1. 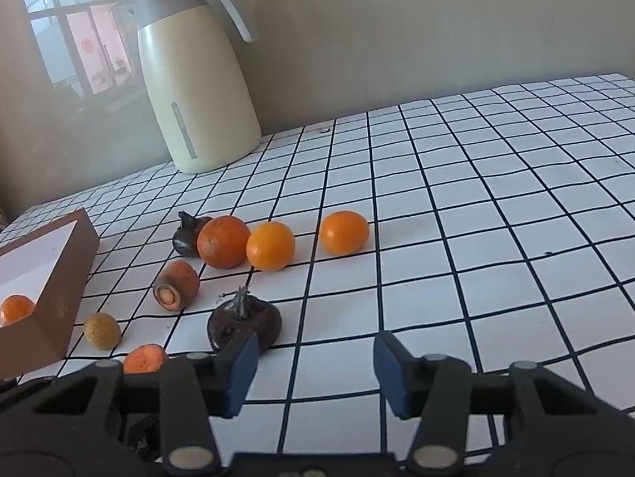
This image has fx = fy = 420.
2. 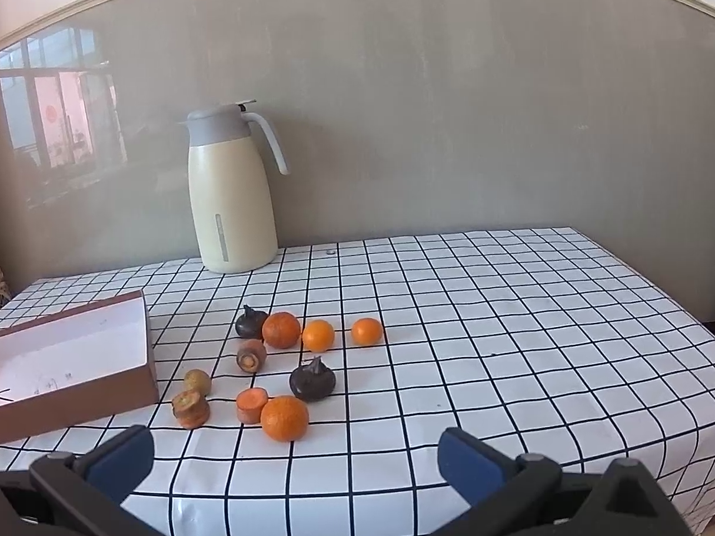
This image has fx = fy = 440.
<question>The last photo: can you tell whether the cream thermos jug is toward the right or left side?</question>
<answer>left</answer>
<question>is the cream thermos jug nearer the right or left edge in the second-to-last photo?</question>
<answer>left</answer>
